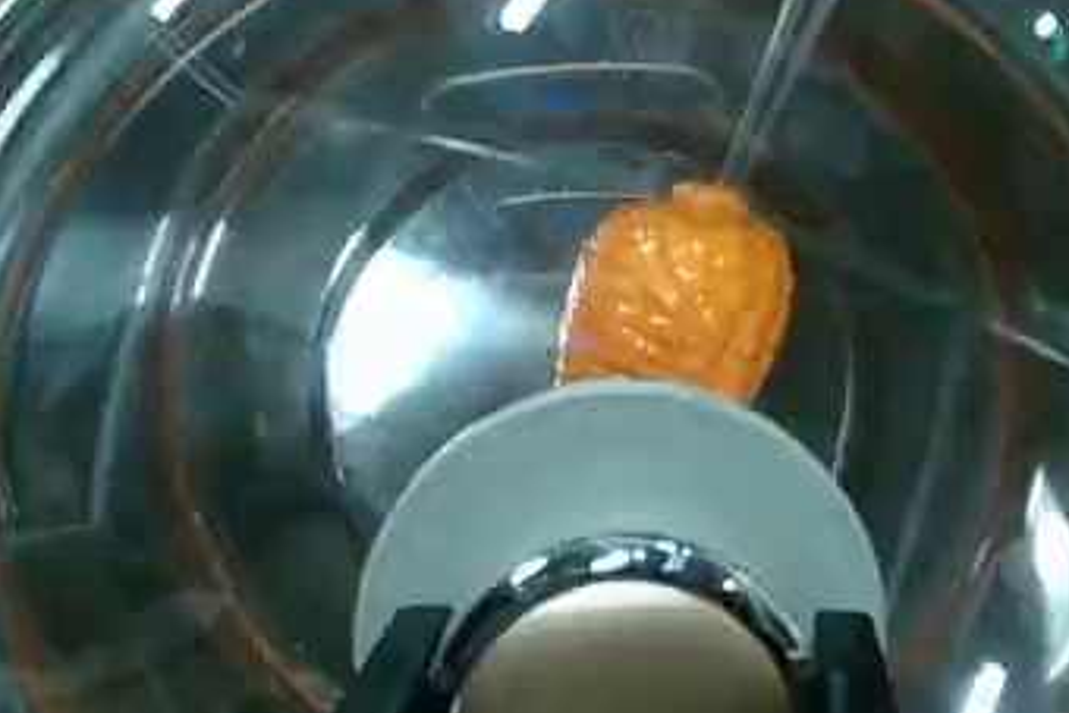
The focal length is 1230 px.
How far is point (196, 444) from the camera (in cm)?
23.2
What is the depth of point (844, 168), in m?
0.25
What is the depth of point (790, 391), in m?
0.27
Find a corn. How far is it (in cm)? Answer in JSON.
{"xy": [677, 293], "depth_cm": 23.7}
